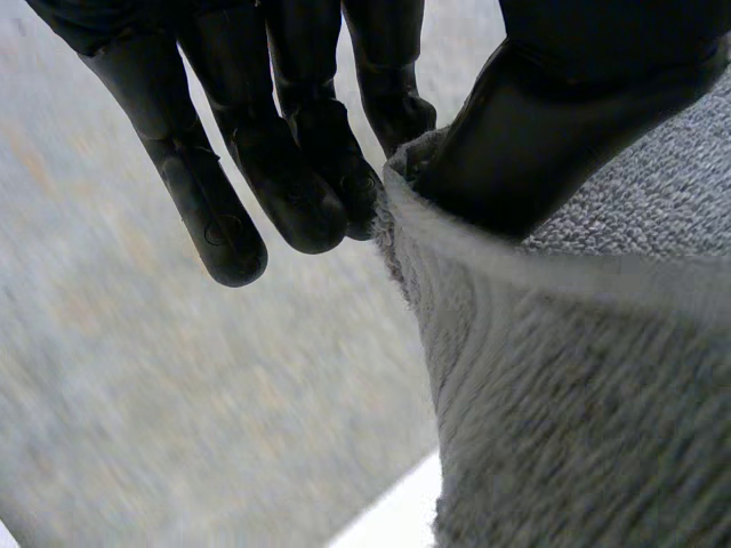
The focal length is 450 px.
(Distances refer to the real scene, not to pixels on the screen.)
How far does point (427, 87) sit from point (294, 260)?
0.344 meters

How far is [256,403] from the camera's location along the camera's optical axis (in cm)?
56.4

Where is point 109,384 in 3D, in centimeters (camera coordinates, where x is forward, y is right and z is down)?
(52.0, -30.1, 12.5)

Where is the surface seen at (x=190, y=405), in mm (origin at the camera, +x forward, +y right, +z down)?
(542, -214, 156)

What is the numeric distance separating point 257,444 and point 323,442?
0.084 meters

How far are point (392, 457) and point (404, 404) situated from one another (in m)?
0.072

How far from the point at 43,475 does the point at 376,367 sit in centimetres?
40.2

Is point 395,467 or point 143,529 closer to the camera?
point 143,529

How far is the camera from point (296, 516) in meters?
0.563

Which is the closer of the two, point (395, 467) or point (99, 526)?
point (99, 526)

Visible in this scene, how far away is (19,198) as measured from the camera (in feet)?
1.691

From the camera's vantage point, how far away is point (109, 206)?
54.2 cm

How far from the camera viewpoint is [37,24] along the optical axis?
540 millimetres

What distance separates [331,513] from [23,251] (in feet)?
1.601

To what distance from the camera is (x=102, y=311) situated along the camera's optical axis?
527 mm

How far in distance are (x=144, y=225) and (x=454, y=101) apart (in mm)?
486

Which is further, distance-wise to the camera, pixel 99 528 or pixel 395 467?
pixel 395 467

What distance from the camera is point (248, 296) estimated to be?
0.576 m

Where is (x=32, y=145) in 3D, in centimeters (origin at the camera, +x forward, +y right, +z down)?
(52.5, -39.5, -15.7)

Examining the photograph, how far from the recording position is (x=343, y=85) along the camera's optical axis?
25.84 inches

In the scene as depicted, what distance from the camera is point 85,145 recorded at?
21.31 inches
